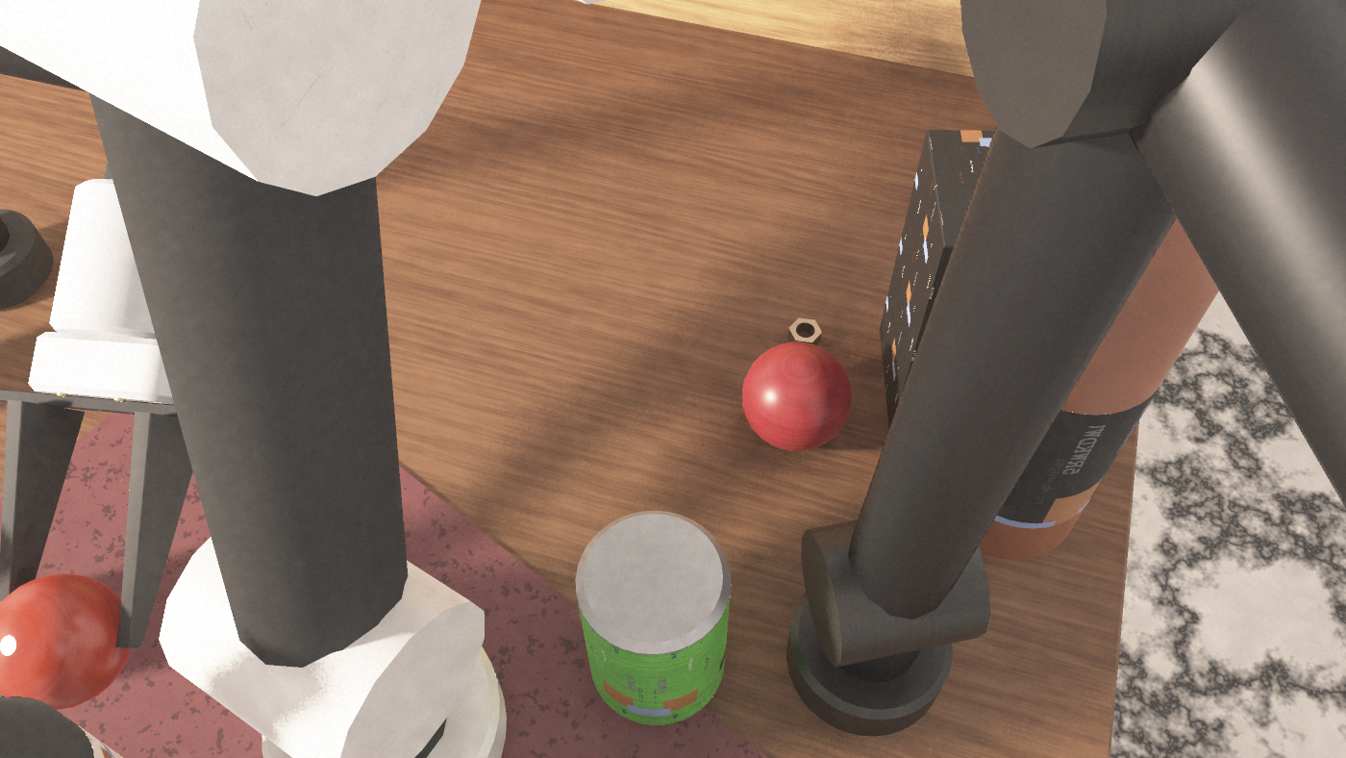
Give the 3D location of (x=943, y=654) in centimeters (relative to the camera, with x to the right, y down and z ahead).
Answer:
(14.2, 14.4, 57.7)

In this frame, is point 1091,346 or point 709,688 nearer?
point 1091,346

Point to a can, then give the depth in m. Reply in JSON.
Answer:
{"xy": [655, 615], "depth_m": 0.509}

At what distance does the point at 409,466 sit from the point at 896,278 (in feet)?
1.066

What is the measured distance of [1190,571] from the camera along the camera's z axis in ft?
4.804

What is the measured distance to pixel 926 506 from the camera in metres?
0.406

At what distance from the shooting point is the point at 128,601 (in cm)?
51.4

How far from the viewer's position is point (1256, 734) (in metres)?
1.340

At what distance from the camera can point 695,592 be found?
1.691 feet

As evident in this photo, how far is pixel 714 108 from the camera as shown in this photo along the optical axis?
87.4 centimetres

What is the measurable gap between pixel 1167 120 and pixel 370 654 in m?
0.340

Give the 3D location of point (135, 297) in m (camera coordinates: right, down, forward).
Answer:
(-0.255, -0.039, 0.523)

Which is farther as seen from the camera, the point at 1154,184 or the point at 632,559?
the point at 632,559

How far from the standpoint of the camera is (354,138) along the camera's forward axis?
272 mm

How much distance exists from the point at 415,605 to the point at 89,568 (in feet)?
1.020

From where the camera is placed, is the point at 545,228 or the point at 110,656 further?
the point at 545,228

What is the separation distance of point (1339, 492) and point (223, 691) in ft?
1.330

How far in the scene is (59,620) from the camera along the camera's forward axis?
49.9 centimetres
